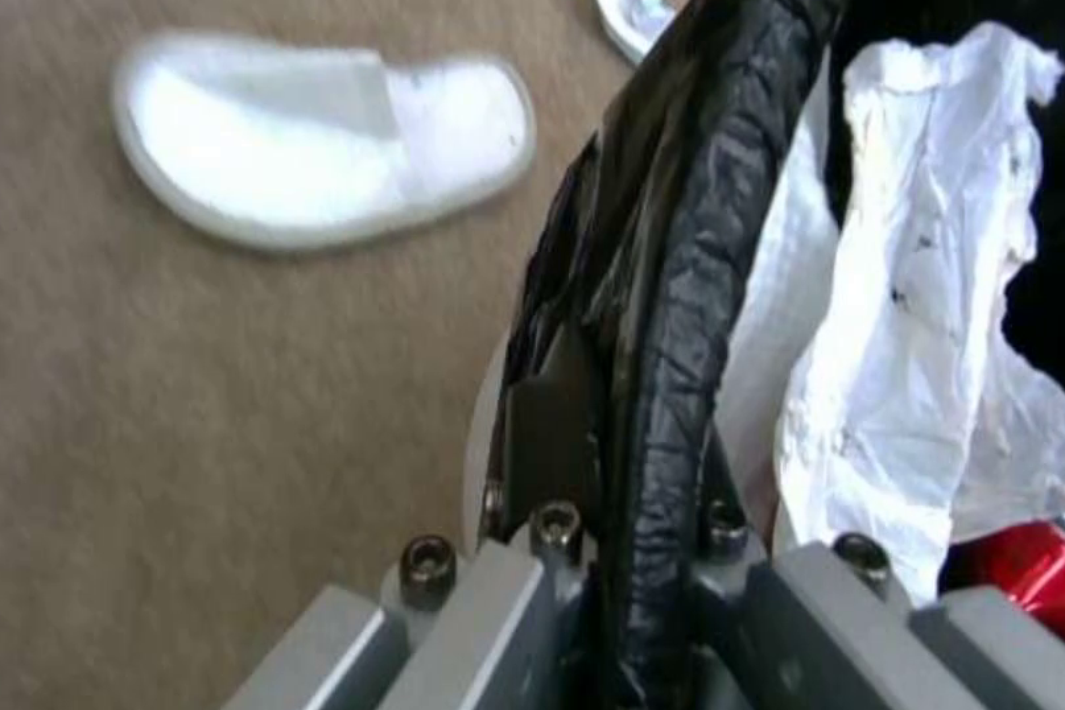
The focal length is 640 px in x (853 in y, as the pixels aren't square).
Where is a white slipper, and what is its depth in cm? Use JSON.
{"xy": [271, 145], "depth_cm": 36.0}
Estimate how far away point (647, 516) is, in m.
0.087
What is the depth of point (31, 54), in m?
0.335
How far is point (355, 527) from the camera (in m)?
0.353
